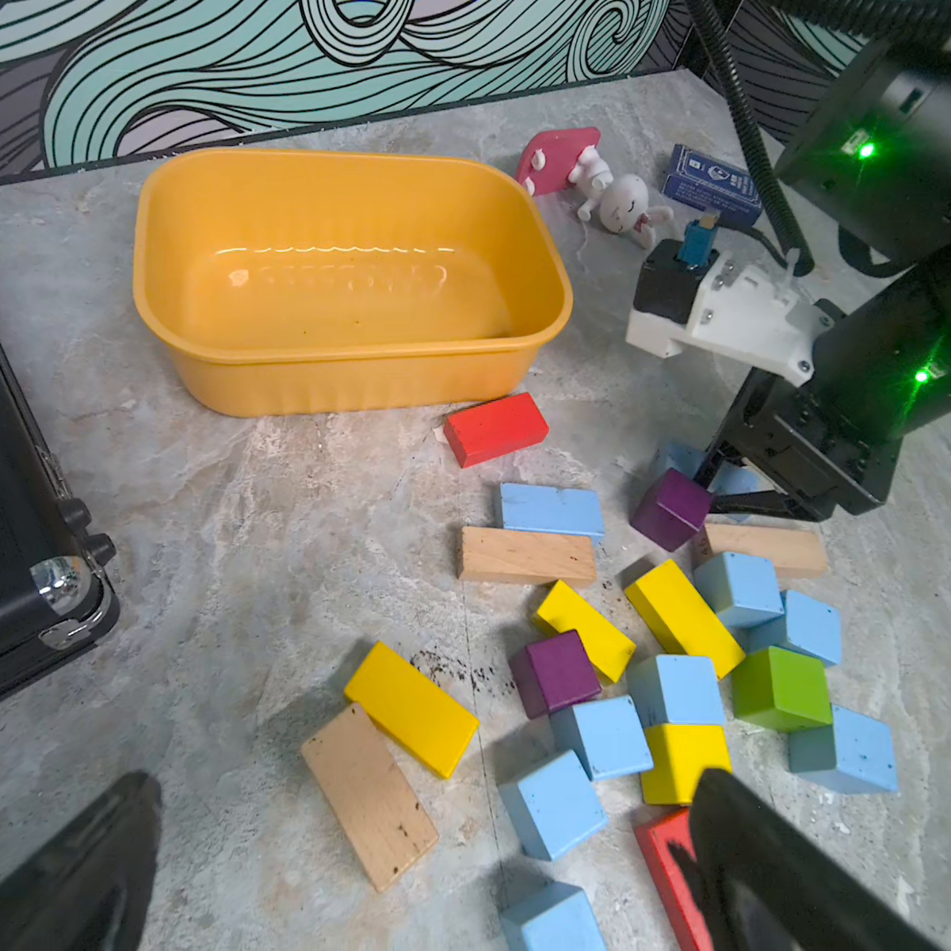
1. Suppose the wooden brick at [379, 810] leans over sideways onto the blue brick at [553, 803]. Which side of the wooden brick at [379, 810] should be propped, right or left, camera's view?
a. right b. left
a
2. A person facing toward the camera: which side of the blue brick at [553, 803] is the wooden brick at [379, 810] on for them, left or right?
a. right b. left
a
